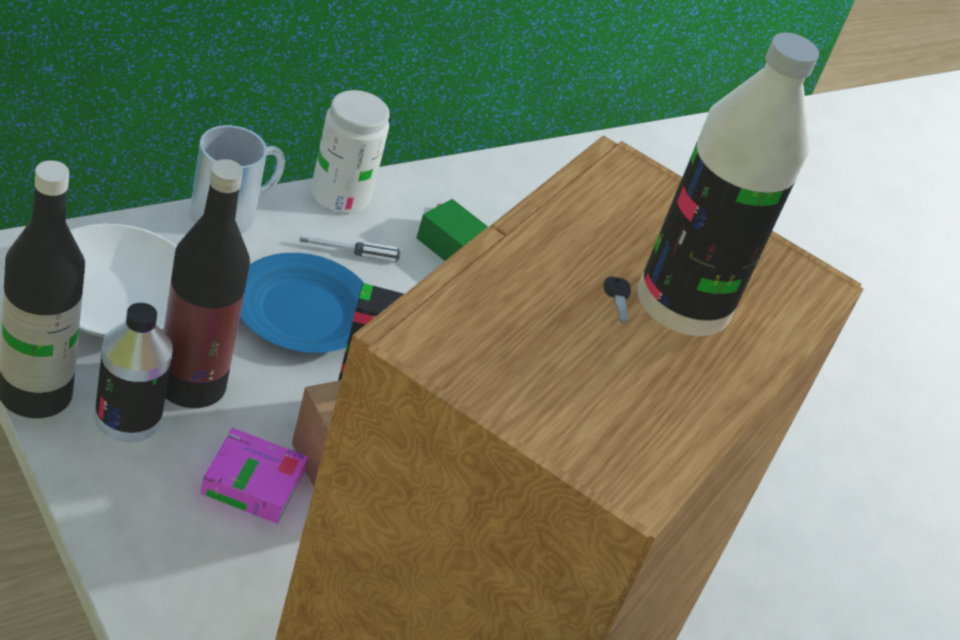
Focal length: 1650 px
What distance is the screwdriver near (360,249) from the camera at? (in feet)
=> Around 6.5 feet.
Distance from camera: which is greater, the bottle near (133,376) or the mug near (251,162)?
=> The mug.
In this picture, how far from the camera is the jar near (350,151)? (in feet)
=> Around 6.5 feet.
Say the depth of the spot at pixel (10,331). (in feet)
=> Around 5.4 feet.
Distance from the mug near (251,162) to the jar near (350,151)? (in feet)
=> Around 0.4 feet.
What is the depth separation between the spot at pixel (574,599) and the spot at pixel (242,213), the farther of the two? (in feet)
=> Around 2.9 feet.
